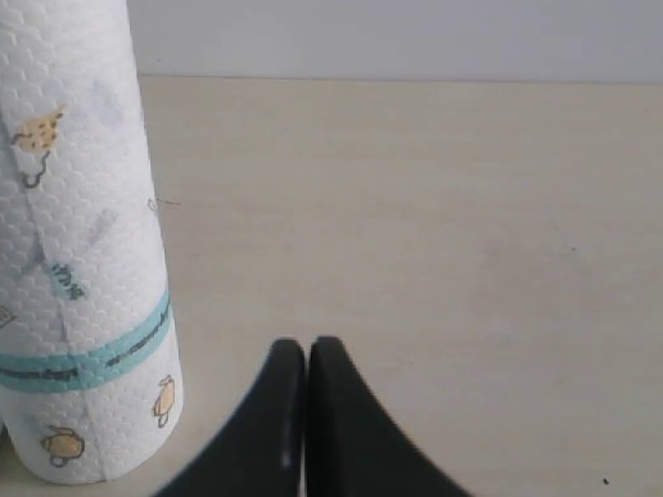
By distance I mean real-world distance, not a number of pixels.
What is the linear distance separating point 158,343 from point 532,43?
0.523m

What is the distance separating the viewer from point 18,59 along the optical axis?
18.1 cm

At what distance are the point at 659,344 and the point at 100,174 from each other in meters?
0.320

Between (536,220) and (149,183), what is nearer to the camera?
(149,183)

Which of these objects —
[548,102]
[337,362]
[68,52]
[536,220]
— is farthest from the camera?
[548,102]

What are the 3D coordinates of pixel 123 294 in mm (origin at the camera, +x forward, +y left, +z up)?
(247, 81, -18)

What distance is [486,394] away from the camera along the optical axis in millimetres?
340

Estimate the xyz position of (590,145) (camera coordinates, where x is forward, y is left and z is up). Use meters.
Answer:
(0.565, -0.228, 0.091)

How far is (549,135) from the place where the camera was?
1.897ft

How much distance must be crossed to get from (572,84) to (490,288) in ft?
1.197

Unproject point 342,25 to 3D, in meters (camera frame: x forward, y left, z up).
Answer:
(0.626, -0.011, 0.224)

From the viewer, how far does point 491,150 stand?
553 mm

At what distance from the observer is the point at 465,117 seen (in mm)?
605

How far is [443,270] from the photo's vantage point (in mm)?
420

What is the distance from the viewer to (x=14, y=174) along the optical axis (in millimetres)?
199

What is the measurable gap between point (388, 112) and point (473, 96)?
0.323 feet

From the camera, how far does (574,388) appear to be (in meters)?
0.346

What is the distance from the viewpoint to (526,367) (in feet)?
1.167

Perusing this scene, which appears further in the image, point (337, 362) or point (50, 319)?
point (50, 319)

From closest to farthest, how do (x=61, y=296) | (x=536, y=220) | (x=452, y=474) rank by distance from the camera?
(x=61, y=296) < (x=452, y=474) < (x=536, y=220)

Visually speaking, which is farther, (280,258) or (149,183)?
(280,258)

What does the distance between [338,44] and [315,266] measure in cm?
31.3

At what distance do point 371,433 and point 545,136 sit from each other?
540 mm
